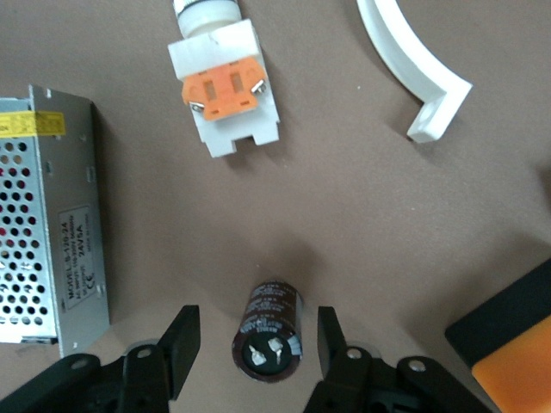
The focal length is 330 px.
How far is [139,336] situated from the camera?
0.620 feet

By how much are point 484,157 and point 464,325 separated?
0.284ft

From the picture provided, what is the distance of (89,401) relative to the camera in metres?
0.102

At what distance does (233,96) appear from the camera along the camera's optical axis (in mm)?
136

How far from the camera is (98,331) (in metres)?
0.177

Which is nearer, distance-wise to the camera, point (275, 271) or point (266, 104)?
point (266, 104)

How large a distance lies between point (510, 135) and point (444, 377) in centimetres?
12.0

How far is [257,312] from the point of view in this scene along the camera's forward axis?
0.140 metres

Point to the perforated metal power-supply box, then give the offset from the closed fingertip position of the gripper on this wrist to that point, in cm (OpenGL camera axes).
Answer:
(48, 219), offset (-8.8, 5.8, 2.2)

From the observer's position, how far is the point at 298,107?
163 mm

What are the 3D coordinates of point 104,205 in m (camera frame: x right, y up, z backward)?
(-0.093, 0.003, -0.177)

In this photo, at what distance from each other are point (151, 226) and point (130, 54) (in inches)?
3.45

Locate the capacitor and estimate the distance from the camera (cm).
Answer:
(269, 331), 13.0 cm

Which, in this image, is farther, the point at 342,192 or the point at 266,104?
the point at 342,192

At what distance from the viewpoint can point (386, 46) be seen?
14.8 centimetres

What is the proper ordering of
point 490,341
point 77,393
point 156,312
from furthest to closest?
point 156,312 → point 490,341 → point 77,393

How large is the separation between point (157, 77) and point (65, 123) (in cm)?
4.8

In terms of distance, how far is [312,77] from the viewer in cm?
16.0

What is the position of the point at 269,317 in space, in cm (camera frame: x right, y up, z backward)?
(-0.4, -4.4, -13.5)
